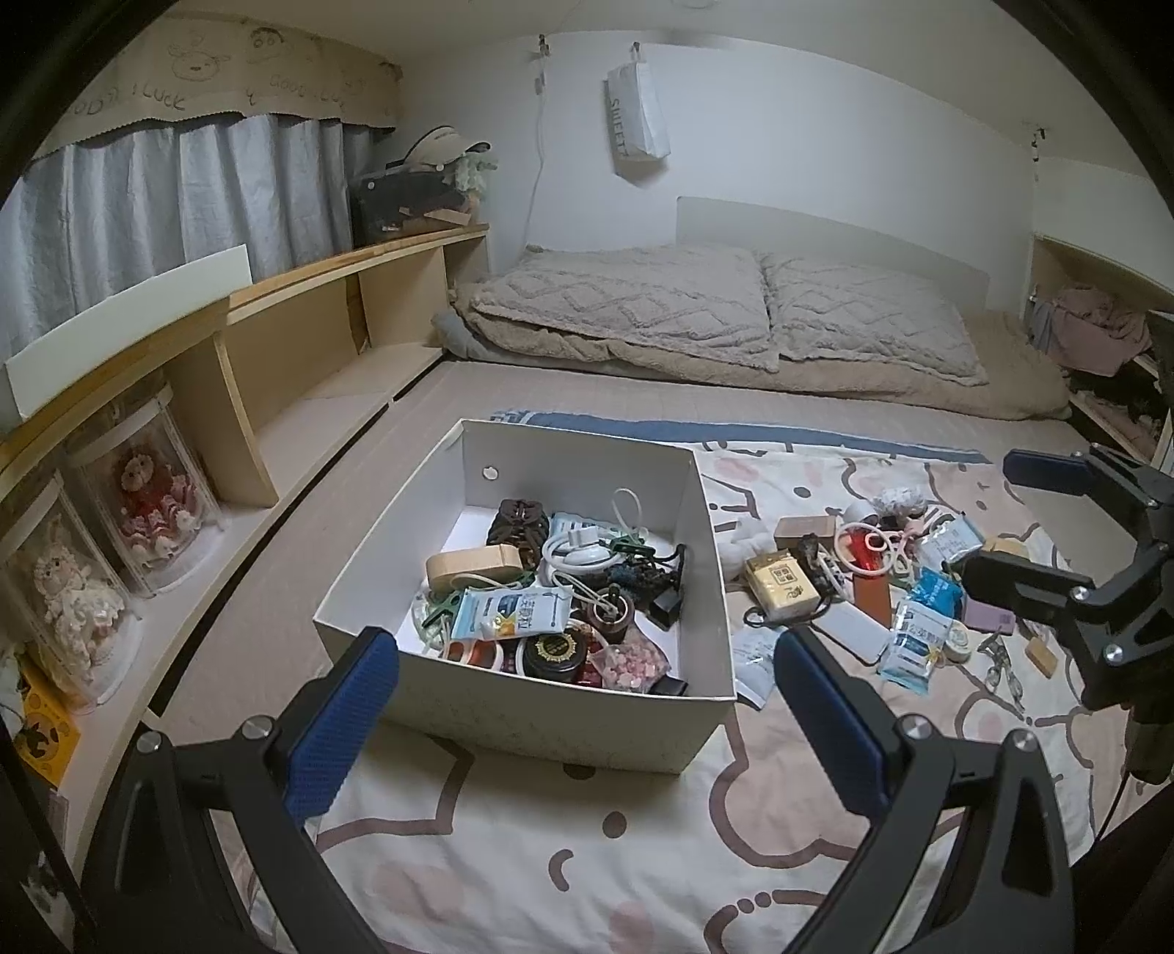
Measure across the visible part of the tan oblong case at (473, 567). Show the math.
True span ≈ 8.8 cm
Edge pixels: (427, 577), (520, 558)
Span in pixels = √((520 − 427)² + (577 − 558)²) = 95 px
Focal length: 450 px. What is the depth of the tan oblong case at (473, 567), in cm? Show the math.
Distance from the camera = focal length × true span / span in pixels = 450 × 8.8 / 95 = 41.7 cm
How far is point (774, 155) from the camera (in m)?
0.915
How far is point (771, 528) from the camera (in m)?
0.531
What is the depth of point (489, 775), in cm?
27.6
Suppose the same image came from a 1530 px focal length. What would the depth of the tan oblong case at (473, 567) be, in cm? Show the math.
Distance from the camera = focal length × true span / span in pixels = 1530 × 8.8 / 95 = 141.7 cm
